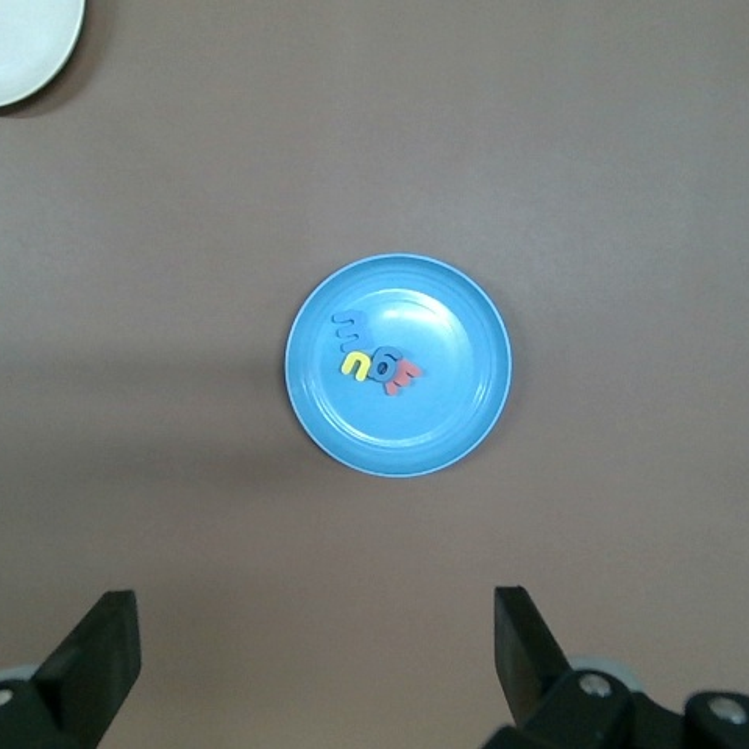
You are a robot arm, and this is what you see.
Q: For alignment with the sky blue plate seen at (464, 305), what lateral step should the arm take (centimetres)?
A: 10.8 cm right
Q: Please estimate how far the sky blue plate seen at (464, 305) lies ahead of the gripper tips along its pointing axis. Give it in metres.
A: 0.381 m
